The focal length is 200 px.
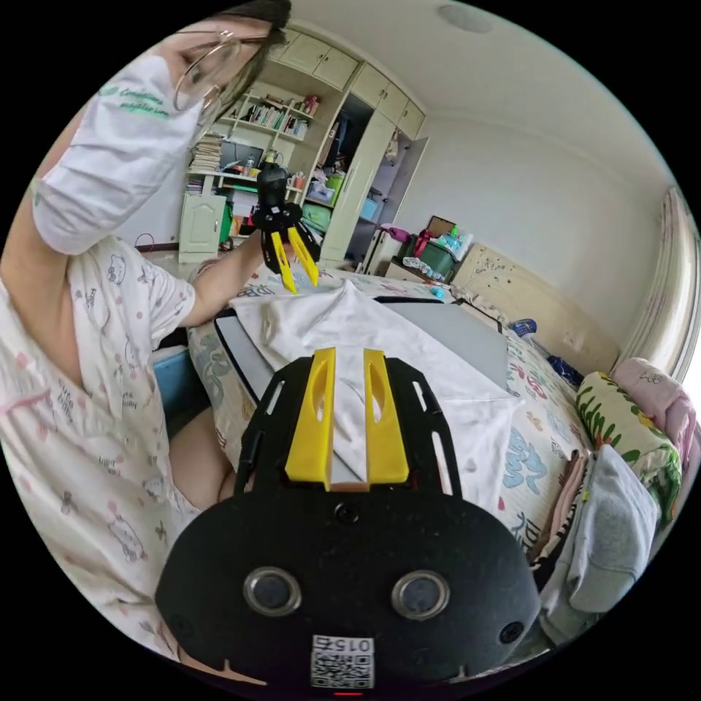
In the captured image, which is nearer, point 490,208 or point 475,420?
point 475,420

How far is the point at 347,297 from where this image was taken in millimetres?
688

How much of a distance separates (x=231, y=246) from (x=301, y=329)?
2.991 metres

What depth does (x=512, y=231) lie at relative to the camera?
1.877m

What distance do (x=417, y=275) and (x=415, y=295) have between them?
1199 mm

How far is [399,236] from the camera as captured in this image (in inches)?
104.31

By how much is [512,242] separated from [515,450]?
283.9 centimetres

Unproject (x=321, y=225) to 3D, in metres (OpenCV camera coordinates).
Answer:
(-0.433, -1.967, 2.800)

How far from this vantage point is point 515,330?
1.990 meters

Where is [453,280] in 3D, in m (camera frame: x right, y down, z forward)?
(1.488, -1.060, 2.635)

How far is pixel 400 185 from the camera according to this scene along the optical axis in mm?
2762

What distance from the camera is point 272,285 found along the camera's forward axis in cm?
64.0

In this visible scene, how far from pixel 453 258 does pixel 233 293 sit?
285.8 centimetres

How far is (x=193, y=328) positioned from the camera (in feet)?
1.594

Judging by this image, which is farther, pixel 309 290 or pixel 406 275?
pixel 406 275

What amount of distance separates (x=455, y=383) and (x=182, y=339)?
0.917 metres

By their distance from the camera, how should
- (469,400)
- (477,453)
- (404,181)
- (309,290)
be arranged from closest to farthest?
(477,453)
(469,400)
(309,290)
(404,181)

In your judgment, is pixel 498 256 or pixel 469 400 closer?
pixel 469 400

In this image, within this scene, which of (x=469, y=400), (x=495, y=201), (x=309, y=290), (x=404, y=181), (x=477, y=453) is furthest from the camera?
(x=404, y=181)

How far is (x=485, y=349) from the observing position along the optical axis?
0.872 m

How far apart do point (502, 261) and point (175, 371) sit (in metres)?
3.271

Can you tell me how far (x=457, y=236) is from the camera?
7.916 ft

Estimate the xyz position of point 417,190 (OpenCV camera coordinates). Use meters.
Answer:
(1.090, -2.622, 2.598)
